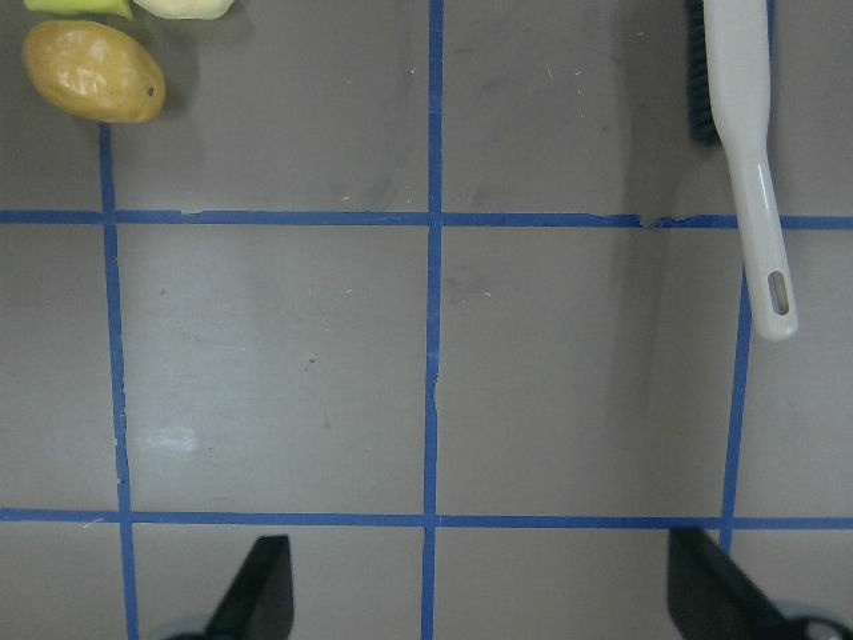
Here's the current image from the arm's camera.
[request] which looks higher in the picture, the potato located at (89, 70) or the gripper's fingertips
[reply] the potato located at (89, 70)
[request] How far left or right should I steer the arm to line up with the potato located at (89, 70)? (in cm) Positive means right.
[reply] -23.1
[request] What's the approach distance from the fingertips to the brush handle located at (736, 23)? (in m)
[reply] 0.258
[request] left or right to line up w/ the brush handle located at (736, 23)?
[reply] right
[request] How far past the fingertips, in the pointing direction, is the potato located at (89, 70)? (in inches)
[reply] 9.9
